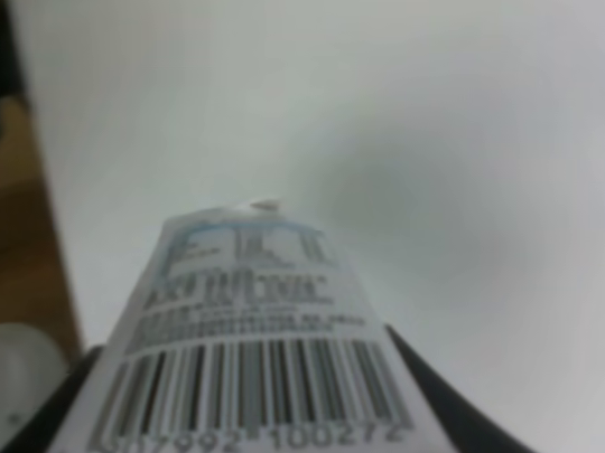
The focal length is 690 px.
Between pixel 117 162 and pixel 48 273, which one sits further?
pixel 48 273

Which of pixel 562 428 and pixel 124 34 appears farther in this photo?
pixel 124 34

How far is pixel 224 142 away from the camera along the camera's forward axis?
0.46m

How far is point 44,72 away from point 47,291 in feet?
2.96

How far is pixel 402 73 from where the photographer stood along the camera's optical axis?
1.516 ft

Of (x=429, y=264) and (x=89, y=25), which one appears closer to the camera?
(x=429, y=264)

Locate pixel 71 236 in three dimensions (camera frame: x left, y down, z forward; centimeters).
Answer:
(14.7, 0.6, 43.6)

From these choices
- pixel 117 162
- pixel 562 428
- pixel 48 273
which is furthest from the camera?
pixel 48 273

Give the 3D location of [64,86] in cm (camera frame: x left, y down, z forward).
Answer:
(16.8, -9.9, 48.5)

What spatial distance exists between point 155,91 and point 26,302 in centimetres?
96.1

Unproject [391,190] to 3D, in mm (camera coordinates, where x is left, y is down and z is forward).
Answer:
(-55, -22, 428)

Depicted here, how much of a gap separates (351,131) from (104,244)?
174 millimetres

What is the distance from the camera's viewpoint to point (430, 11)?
1.575 feet

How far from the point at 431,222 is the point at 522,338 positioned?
85 mm

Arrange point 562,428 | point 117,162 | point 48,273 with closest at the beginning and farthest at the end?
point 562,428
point 117,162
point 48,273

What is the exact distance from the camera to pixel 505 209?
41.6 centimetres

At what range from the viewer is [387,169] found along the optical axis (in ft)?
1.43

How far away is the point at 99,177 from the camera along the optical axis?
45.3 cm

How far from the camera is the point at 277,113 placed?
1.510 feet

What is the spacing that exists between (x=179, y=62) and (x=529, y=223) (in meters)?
0.26

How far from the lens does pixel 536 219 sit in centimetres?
41.2

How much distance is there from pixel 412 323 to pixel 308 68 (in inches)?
7.52

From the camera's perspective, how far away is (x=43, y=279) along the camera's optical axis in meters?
1.32
